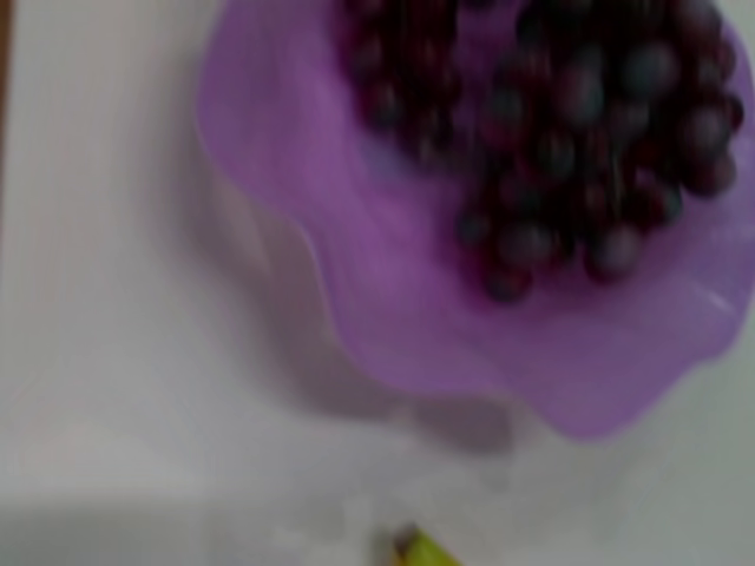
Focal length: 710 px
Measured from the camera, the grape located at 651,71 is 24.3 cm away.
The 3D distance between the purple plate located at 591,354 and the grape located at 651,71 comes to 10.0 cm.
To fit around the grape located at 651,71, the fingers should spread 1.9 cm.
